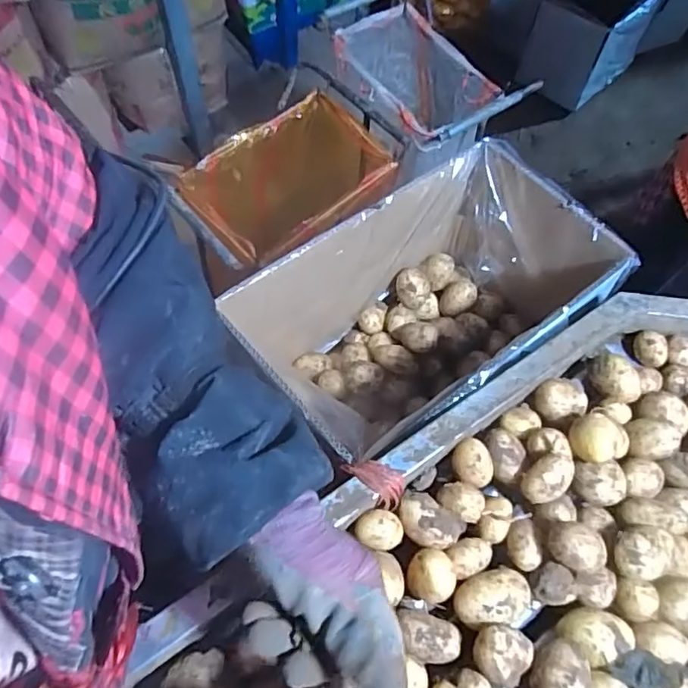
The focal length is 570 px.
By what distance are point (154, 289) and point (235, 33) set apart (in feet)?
5.909

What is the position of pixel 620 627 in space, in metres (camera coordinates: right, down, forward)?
(0.227, 0.232, 0.464)

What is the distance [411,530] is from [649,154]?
6.021ft

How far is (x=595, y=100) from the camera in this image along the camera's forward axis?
1888 millimetres

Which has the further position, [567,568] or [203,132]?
[203,132]

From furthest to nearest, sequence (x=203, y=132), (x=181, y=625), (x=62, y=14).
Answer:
1. (x=203, y=132)
2. (x=62, y=14)
3. (x=181, y=625)

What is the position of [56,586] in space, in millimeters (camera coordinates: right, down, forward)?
(-67, 56, 132)

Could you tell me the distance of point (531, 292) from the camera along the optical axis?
0.830 m

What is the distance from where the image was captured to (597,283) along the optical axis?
0.621 meters

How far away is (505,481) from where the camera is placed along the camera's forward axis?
0.528m

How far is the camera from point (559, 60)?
1.722 metres

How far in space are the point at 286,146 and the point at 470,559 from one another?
3.222ft

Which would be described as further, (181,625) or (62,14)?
(62,14)

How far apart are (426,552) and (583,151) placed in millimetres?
1718

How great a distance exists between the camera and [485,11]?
67.94 inches

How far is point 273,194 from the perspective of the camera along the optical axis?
131.0 cm

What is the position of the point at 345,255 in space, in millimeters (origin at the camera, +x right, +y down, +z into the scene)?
(1, -110, 705)

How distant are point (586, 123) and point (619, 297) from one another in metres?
1.516

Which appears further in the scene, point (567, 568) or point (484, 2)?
point (484, 2)

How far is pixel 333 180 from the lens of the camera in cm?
126.2

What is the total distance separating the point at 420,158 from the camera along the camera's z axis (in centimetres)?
90.8

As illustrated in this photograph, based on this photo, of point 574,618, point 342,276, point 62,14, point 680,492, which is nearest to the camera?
point 574,618

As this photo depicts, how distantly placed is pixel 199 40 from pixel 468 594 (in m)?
1.465
